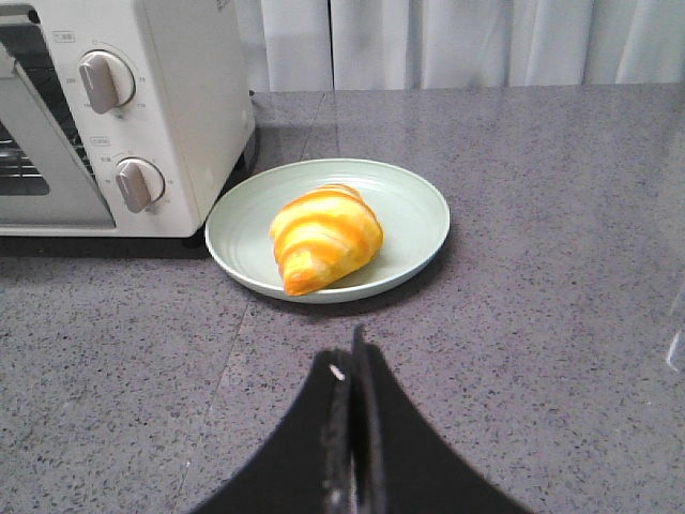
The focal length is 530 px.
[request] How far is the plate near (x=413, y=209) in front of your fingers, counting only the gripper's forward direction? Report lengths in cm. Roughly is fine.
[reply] 34 cm
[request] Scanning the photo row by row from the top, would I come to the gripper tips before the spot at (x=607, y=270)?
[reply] no
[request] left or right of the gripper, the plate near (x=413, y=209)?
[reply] right
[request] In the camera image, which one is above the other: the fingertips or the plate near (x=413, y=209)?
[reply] the plate near (x=413, y=209)
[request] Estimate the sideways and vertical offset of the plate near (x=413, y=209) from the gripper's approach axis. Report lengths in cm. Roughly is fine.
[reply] right 6 cm and down 6 cm
